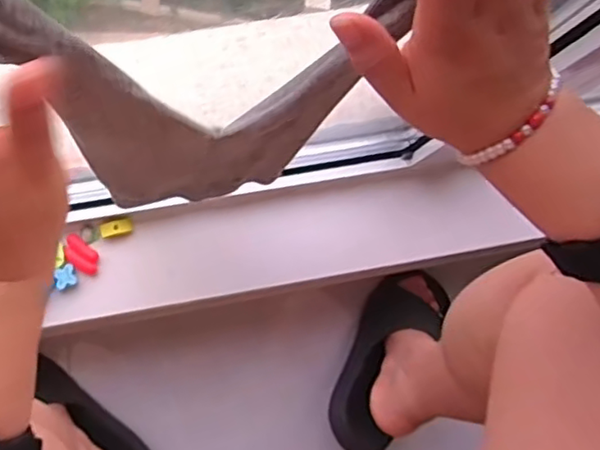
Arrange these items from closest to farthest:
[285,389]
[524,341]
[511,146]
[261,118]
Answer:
1. [511,146]
2. [261,118]
3. [524,341]
4. [285,389]

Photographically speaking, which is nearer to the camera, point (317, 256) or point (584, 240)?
point (584, 240)

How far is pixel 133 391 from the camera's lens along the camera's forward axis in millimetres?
1160

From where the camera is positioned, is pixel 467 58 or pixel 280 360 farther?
pixel 280 360

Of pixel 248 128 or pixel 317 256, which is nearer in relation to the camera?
pixel 248 128

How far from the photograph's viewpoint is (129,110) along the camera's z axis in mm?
367

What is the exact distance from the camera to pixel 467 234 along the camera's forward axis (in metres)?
0.69

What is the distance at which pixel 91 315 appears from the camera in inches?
26.94

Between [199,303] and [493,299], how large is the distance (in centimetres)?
33.9

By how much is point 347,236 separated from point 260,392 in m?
0.52

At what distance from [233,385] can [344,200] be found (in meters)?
0.58

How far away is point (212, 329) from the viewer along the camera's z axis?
123.4 centimetres

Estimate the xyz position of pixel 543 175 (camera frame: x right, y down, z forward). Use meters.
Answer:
(0.120, -0.029, 0.334)

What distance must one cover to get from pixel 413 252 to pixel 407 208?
0.05 metres

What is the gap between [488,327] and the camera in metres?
0.54

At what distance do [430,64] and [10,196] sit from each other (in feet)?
0.66

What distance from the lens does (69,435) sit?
0.69 meters

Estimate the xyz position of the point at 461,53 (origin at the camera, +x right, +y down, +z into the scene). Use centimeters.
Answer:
(7.2, -8.0, 28.2)

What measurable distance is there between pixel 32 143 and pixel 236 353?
104.7 centimetres

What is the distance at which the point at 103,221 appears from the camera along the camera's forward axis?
695 millimetres

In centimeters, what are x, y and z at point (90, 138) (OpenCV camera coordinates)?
(-15.3, -6.1, 40.5)

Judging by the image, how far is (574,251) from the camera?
14.11 inches

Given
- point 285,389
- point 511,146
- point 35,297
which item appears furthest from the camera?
point 285,389
